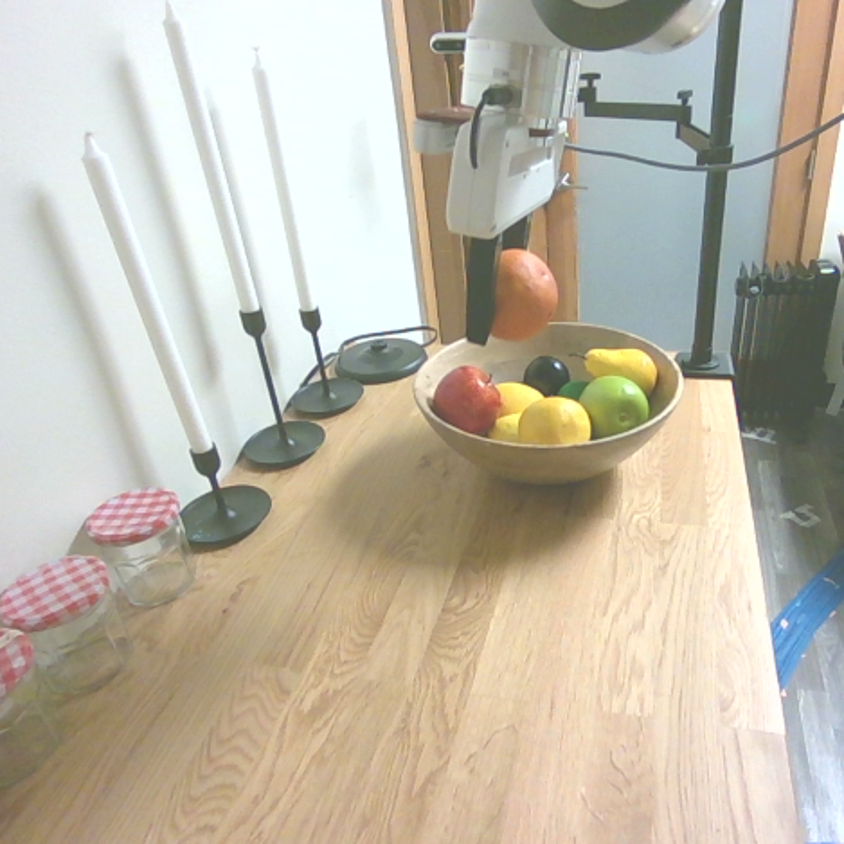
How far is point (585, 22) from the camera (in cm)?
38.2
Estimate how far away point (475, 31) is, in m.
0.48
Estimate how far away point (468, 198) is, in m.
0.47
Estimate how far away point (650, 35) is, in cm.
38.1
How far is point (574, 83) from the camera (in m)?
0.50
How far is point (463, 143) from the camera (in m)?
0.46
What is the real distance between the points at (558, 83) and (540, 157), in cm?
8.7
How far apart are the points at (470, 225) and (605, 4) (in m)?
0.16
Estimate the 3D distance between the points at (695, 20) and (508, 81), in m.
0.13
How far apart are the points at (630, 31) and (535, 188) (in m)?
0.19
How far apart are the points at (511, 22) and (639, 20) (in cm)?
12.7
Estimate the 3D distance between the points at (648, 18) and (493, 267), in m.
0.21
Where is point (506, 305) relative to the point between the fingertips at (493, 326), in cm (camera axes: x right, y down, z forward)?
1.1, -2.2, 2.2
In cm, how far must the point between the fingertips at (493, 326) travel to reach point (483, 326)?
4.4
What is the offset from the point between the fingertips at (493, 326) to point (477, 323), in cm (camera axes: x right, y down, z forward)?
-1.3, 0.2, -4.3
